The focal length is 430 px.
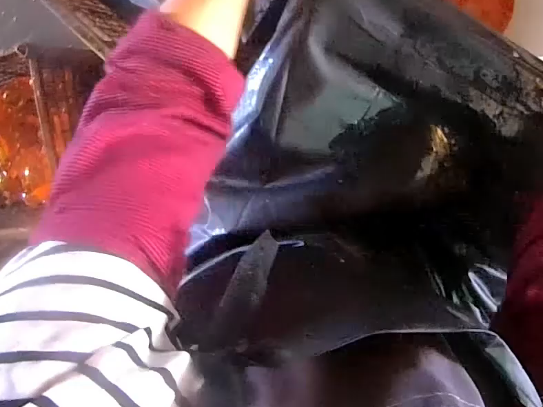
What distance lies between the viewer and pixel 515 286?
299mm

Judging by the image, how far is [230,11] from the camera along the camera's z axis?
0.997ft

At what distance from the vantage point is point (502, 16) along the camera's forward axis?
63.1 centimetres

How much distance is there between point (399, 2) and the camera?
0.302m

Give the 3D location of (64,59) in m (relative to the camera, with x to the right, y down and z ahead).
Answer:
(-0.330, -0.218, 0.584)

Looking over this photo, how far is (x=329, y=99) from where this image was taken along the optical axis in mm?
348

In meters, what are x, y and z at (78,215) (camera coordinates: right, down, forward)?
(-0.095, 0.008, 0.196)

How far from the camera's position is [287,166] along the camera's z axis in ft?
1.248

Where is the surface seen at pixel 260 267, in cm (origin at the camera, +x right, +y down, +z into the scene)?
(-0.5, 3.2, 20.9)

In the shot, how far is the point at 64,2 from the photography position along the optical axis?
1.695 feet

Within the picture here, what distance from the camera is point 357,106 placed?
0.351 metres

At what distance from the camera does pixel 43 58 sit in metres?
0.577
